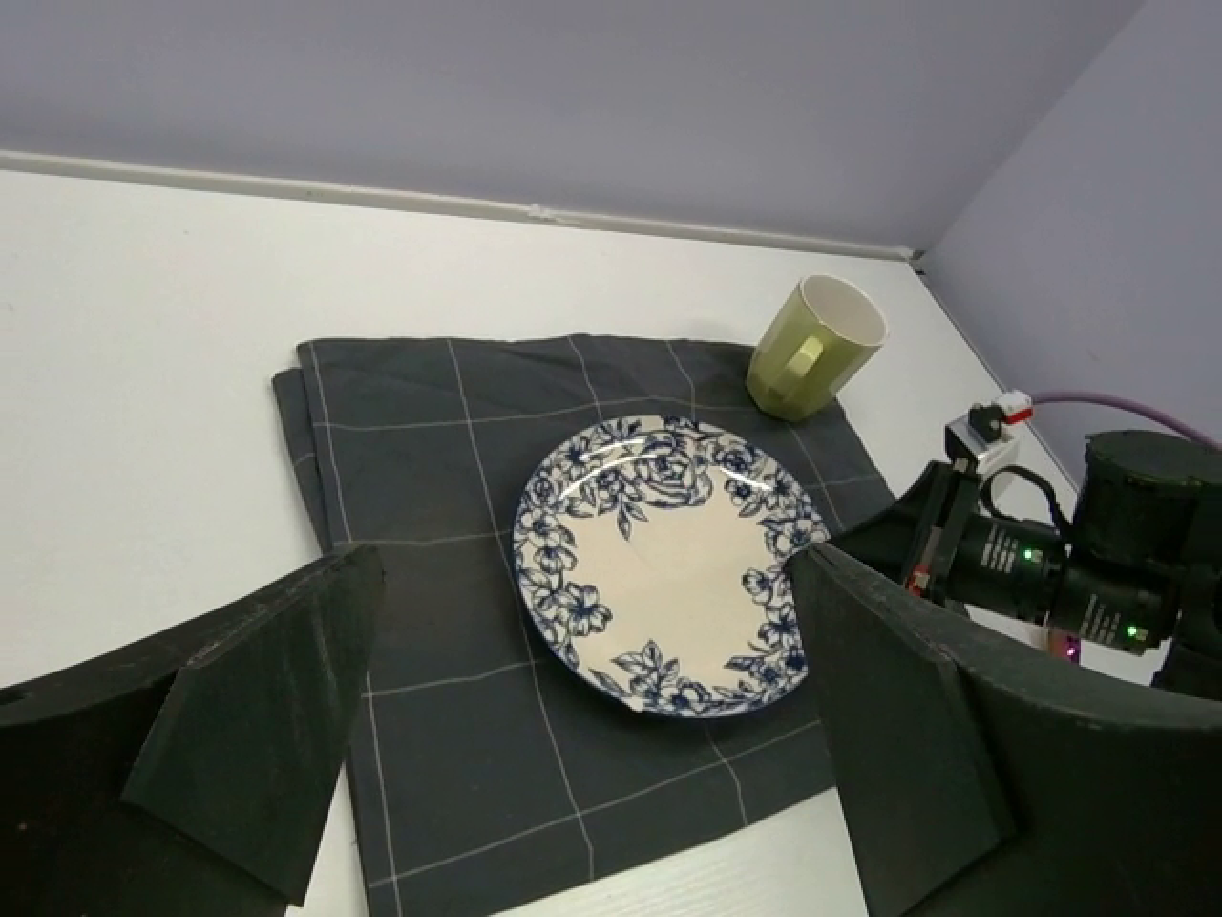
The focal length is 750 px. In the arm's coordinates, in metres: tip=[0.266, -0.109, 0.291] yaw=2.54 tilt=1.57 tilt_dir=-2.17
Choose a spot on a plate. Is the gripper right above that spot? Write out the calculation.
Plate: pixel (669, 564)
Spot straight below the gripper: (397, 852)
Error right in the image ≈ 0.149 m
Error up in the image ≈ 0.189 m
Image right, in the arm's axes = (cos(yaw), sin(yaw)) = (cos(2.54), sin(2.54)) = (-0.824, 0.566)
Image up, in the arm's axes = (-sin(yaw), cos(yaw)) = (-0.566, -0.824)
Move = error right * image right + error up * image up = 0.149 * (-0.824, 0.566) + 0.189 * (-0.566, -0.824) = (-0.230, -0.071) m
New position = tip + move = (0.266, -0.109) + (-0.230, -0.071) = (0.036, -0.180) m
Distance to move = sqrt((-0.230)^2 + (-0.071)^2) = 0.241 m
Lined up (within 0.02 m)? 0.241 >= 0.02, so no
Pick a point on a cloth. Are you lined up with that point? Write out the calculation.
Cloth: pixel (421, 440)
Spot straight below the gripper: (397, 852)
Error right in the image ≈ -0.028 m (measured in the arm's xy plane; from this camera angle, the point appears right of the landing spot)
Error up in the image ≈ 0.245 m
Image right, in the arm's axes = (cos(yaw), sin(yaw)) = (cos(2.54), sin(2.54)) = (-0.824, 0.566)
Image up, in the arm's axes = (-sin(yaw), cos(yaw)) = (-0.566, -0.824)
Move = error right * image right + error up * image up = -0.028 * (-0.824, 0.566) + 0.245 * (-0.566, -0.824) = (-0.116, -0.218) m
New position = tip + move = (0.266, -0.109) + (-0.116, -0.218) = (0.150, -0.327) m
Distance to move = sqrt((-0.116)^2 + (-0.218)^2) = 0.247 m
Lined up (within 0.02 m)? 0.247 >= 0.02, so no
